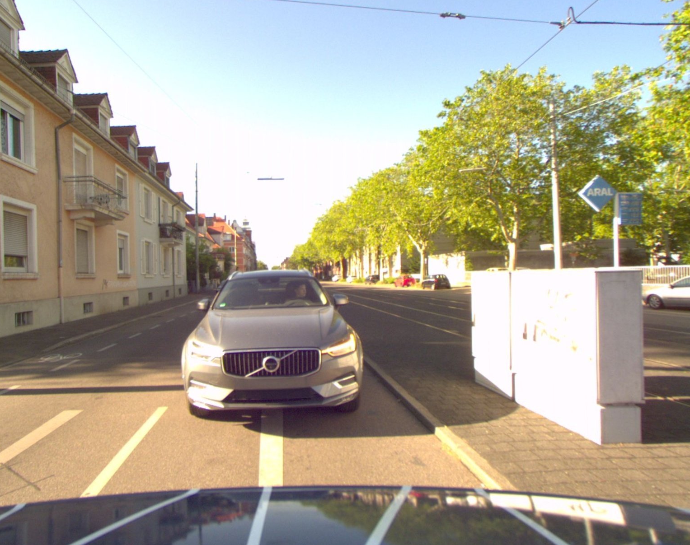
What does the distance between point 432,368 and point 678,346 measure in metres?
5.26

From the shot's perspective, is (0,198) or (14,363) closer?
(14,363)

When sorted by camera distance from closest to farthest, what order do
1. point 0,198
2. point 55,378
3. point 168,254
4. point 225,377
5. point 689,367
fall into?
point 225,377 < point 55,378 < point 689,367 < point 0,198 < point 168,254

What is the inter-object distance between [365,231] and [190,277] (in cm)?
4081

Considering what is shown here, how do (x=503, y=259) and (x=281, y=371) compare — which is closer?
(x=281, y=371)

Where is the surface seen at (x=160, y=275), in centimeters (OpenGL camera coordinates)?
(-1209, -16, -2477)

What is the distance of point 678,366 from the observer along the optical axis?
7363mm

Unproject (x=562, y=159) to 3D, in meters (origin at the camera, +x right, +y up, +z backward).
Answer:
(14.47, 7.79, -32.26)

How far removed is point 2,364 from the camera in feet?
24.0

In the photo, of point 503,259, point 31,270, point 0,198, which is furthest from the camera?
point 503,259

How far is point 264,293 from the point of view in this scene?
5757 millimetres

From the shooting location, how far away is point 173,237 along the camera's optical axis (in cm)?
2533

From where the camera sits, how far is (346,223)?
247ft

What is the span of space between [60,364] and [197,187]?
31897 mm

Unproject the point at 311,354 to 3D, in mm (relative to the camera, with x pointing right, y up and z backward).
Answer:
(-373, -791, -3958)

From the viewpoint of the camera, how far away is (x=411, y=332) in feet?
36.8

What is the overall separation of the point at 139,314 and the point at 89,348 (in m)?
7.89

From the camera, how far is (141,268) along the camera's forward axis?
20955 millimetres

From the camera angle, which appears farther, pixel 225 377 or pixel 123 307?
pixel 123 307

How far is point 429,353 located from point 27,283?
11196 millimetres

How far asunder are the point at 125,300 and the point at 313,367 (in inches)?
730

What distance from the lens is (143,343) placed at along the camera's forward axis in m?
10.1

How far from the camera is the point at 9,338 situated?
9611 millimetres
